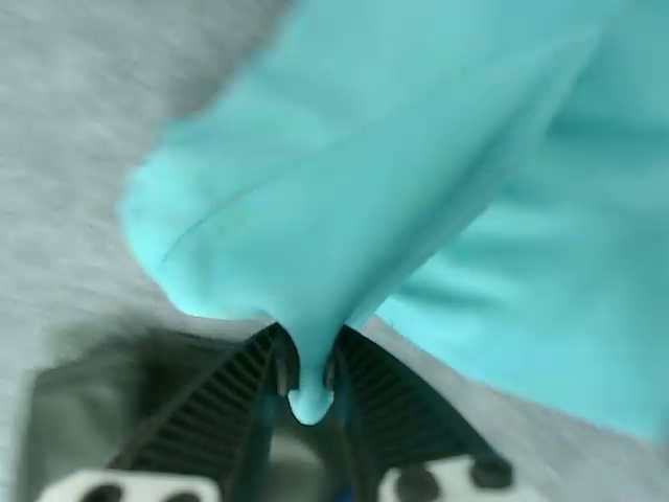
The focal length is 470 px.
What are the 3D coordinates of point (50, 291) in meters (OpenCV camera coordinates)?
(-0.157, 0.022, 0.265)

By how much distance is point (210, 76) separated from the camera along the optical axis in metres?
0.22

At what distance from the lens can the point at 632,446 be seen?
22.9cm

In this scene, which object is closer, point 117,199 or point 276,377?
point 276,377

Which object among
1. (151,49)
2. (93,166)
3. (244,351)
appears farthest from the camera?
(93,166)

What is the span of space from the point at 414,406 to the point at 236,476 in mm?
37

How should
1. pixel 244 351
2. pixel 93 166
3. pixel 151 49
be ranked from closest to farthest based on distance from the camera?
pixel 244 351
pixel 151 49
pixel 93 166

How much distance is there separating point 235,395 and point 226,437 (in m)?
0.01

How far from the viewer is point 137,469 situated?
7.9 cm

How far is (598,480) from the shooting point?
23.6cm

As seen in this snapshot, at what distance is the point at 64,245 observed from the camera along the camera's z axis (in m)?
0.26

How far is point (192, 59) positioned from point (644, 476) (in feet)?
0.97

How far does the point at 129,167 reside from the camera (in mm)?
236

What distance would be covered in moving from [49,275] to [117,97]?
10.7 cm

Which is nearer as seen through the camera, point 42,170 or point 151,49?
point 151,49

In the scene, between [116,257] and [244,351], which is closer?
[244,351]

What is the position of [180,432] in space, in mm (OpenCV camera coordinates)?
(-28, 33, 88)

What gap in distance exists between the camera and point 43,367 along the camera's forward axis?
0.916 ft

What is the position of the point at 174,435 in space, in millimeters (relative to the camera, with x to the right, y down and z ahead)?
(-29, 34, 87)

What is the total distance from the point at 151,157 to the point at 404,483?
0.20 metres

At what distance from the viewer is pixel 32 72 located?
235 mm

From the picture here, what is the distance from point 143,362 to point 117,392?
21 millimetres

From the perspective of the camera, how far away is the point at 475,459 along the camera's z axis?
3.14 inches
